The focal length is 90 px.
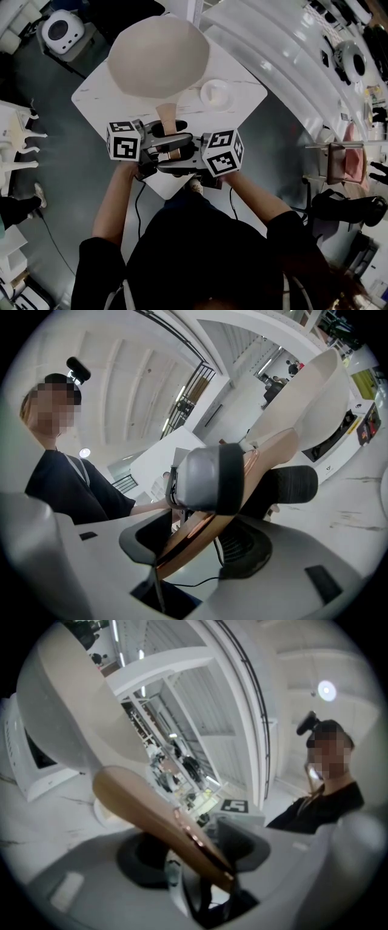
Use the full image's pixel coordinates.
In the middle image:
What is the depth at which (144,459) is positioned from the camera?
122.66 inches

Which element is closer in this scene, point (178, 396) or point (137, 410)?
point (137, 410)

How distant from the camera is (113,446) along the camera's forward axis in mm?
4744

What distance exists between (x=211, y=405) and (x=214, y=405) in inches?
20.01

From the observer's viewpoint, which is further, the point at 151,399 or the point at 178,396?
the point at 178,396

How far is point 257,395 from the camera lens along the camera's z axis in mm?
2676

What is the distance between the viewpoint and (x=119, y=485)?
13.233 feet

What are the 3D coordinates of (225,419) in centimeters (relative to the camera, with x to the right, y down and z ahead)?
(134.3, -203.3, 362.4)

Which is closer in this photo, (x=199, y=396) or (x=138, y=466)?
(x=199, y=396)

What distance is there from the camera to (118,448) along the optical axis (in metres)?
4.94

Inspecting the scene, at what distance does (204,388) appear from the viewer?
8.852 ft

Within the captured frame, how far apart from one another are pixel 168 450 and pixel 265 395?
2.29 m

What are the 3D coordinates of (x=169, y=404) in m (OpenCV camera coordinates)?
(-1.789, -4.459, 5.753)

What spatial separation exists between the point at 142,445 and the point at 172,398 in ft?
13.08

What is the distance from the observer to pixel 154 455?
107.12 inches

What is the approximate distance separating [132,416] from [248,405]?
6156mm

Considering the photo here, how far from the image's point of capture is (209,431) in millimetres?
4148
